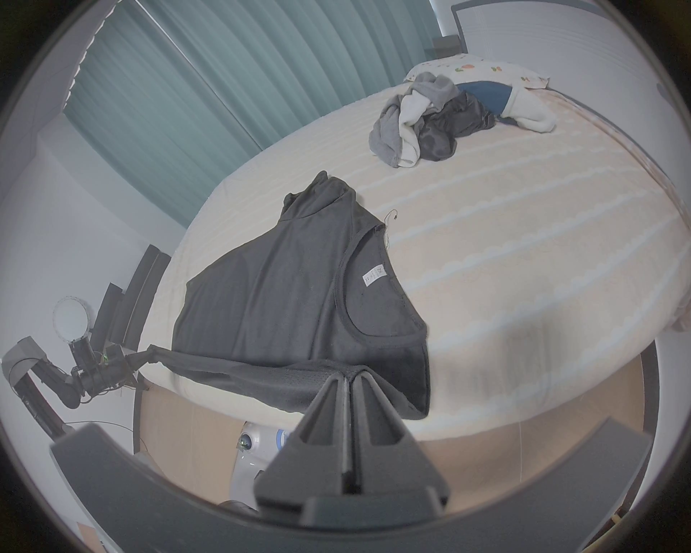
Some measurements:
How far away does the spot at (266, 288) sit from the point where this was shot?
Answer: approx. 32 cm
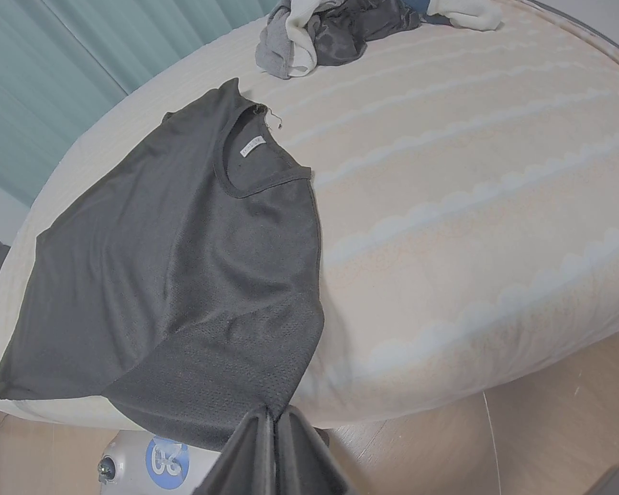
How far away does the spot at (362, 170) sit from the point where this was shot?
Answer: approx. 21 cm
